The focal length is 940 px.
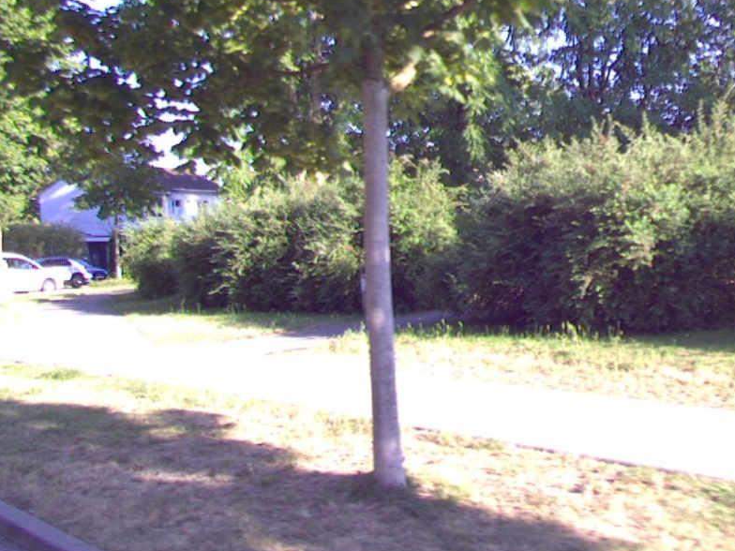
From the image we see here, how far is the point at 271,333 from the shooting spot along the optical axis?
15872 millimetres

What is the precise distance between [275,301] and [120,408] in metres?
9.25

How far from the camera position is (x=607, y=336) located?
36.8 feet

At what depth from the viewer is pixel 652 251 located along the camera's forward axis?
33.2 ft

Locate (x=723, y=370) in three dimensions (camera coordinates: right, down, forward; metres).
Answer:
(3.46, 0.92, 8.72)

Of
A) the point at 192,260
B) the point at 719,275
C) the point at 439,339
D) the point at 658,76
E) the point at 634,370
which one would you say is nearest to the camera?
the point at 634,370

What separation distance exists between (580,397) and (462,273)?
17.7 ft

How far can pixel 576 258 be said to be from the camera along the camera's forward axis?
36.2 ft

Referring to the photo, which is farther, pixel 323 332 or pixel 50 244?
pixel 50 244

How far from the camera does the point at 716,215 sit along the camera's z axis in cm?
1041

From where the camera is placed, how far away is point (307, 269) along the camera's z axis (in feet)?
58.3

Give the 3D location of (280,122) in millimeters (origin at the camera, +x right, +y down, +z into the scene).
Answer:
(-496, -891, 5767)

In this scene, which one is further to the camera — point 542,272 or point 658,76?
point 658,76

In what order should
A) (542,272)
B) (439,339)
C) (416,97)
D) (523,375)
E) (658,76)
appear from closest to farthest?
(416,97), (523,375), (542,272), (439,339), (658,76)

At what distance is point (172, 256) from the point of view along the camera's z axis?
2342 centimetres

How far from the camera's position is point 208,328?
1822cm

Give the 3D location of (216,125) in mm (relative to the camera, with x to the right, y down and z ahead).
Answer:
(-866, -872, 5783)

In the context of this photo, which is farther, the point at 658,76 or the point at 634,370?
the point at 658,76

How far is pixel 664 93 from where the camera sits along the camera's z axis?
42145 millimetres

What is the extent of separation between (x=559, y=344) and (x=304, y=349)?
4.15 m

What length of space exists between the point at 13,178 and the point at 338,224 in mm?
9780

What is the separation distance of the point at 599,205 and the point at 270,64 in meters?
6.52

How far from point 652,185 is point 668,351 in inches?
78.0
